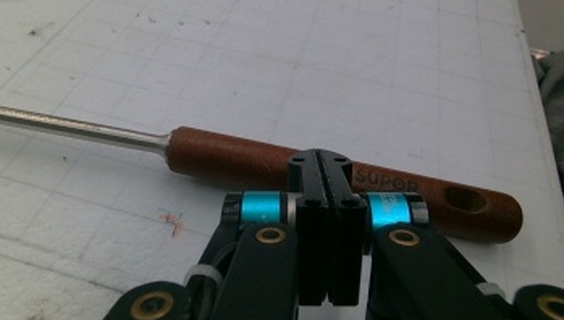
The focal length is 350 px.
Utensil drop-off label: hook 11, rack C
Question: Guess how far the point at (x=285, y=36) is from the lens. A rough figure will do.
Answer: 194 mm

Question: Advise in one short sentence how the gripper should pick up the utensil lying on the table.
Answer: Close the jaws firmly across the thick grip, near its balance point, so the utensil doesn't twist when lifted.

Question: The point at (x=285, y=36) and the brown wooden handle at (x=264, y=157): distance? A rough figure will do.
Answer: 100 mm

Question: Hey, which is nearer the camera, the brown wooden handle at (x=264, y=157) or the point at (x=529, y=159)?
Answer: the brown wooden handle at (x=264, y=157)

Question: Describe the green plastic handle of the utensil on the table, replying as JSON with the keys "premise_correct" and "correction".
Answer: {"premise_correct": false, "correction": "The utensil's handle is brown and looks wooden, not green plastic."}

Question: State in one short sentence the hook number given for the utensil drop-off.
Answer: The utensil goes on hook 11.

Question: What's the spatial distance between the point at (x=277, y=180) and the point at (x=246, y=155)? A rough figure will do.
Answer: 15 mm

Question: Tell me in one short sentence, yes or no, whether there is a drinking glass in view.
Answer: No, there is no drinking glass in view.

